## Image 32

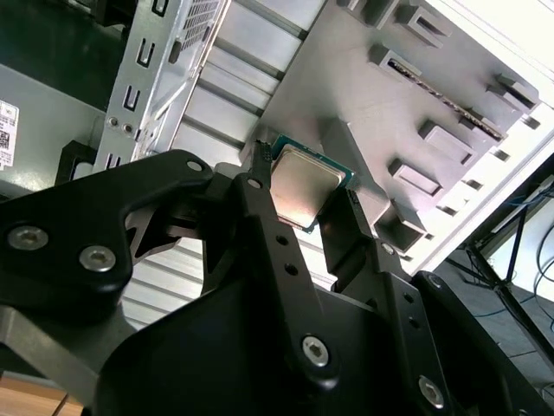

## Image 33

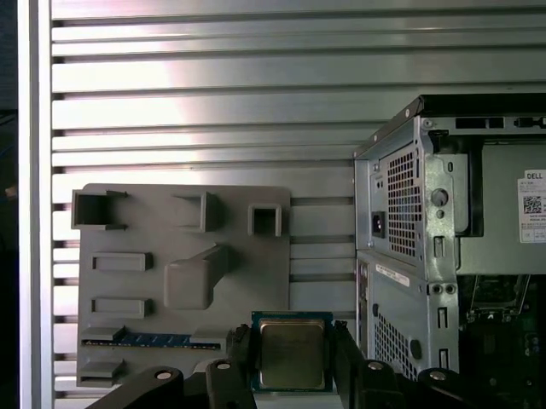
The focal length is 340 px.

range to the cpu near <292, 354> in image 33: 15 cm.
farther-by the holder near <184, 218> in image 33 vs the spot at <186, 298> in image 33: 14 cm.
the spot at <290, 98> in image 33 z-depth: 36 cm.
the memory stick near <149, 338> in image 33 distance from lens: 34 cm.
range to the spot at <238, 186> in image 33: 35 cm.
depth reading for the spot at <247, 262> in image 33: 35 cm.
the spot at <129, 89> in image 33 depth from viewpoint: 36 cm.
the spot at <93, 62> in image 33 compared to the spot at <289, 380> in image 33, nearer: The spot at <289, 380> in image 33.
